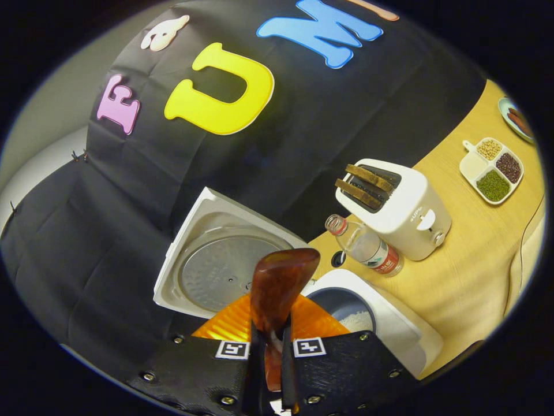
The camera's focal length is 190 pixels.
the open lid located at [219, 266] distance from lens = 21.3 cm
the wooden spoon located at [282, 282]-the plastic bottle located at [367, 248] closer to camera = the wooden spoon
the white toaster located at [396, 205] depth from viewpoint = 23.4 cm
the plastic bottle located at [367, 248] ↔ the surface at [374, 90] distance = 44.7 cm
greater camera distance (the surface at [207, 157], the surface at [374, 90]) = the surface at [207, 157]
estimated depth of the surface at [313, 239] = 66.9 cm
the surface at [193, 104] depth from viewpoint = 42.5 cm
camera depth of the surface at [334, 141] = 45.7 cm
